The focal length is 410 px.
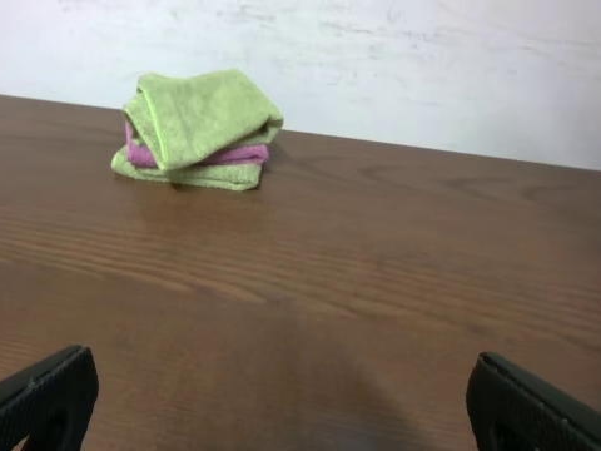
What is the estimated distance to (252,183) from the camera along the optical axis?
0.458 m

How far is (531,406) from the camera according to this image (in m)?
0.074

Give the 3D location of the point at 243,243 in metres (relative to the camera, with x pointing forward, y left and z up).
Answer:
(0.389, 0.055, -0.017)

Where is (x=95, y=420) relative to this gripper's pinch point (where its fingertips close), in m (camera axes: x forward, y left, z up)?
(0.142, 0.118, -0.084)

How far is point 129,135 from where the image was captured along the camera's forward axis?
0.438 m

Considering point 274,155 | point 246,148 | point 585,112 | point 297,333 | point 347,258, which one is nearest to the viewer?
point 297,333

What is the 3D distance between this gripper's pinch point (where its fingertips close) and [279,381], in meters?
0.192

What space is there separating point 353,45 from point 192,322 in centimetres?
45.8

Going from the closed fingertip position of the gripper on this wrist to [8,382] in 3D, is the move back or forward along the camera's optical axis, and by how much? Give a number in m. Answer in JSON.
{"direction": "back", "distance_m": 0.026}

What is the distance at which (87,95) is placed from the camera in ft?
2.125

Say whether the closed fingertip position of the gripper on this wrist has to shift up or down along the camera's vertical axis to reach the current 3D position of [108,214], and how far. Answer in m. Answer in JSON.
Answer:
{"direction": "up", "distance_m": 0.045}

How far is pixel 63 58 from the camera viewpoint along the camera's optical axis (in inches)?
24.37

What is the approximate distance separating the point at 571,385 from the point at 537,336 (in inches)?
1.72

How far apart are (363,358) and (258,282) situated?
0.356 feet

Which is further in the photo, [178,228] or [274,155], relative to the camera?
[274,155]

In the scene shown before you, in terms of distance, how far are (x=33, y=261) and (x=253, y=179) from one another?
0.753 feet

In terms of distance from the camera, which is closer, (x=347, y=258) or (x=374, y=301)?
(x=374, y=301)

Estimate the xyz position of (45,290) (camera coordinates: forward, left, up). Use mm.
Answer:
(314, 205, -52)

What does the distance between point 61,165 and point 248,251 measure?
27.2 cm

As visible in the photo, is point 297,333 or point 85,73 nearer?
point 297,333

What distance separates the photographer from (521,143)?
63.3cm

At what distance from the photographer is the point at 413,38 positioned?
570 millimetres

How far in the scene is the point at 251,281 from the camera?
0.350m

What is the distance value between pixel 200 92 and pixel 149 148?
0.288 feet

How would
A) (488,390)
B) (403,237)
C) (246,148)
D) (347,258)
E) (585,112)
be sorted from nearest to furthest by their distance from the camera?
(488,390) → (347,258) → (403,237) → (246,148) → (585,112)

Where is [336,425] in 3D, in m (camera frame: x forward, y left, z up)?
(0.254, -0.022, -0.125)

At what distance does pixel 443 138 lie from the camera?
0.640 m
